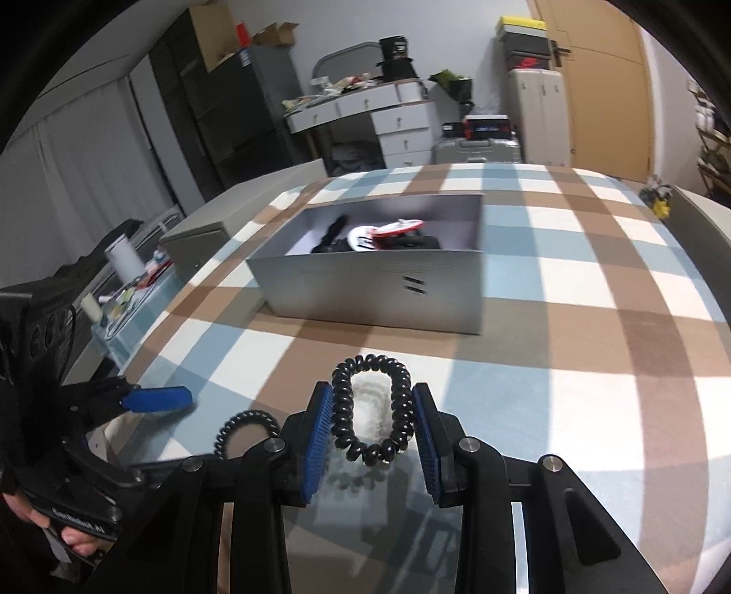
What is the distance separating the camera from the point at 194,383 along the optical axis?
0.21 metres

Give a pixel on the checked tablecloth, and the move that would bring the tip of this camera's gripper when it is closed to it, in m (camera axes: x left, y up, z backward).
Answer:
(593,366), offset (-0.138, 0.006, -0.006)

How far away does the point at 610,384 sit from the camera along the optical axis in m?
0.12

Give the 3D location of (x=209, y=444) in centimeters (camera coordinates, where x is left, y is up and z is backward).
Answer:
(11.7, -9.1, -16.3)

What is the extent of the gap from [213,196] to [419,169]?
8.804 ft

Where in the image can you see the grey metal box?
[366,293]

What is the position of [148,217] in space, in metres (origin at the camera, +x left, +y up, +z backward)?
(2.611, 1.159, -2.351)

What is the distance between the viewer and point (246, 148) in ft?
5.92

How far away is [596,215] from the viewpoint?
257mm

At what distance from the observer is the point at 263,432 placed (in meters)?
0.16

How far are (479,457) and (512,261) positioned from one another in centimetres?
20.7

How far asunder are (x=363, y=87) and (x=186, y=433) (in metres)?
1.91

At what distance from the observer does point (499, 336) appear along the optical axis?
0.17 meters

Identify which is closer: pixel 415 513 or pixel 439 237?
pixel 415 513

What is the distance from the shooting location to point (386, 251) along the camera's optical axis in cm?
16.2

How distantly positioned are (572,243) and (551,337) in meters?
0.14

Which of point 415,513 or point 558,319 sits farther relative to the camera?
point 558,319

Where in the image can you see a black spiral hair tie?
(370,408)

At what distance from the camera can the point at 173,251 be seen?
2.128 ft

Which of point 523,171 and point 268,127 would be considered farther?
point 268,127
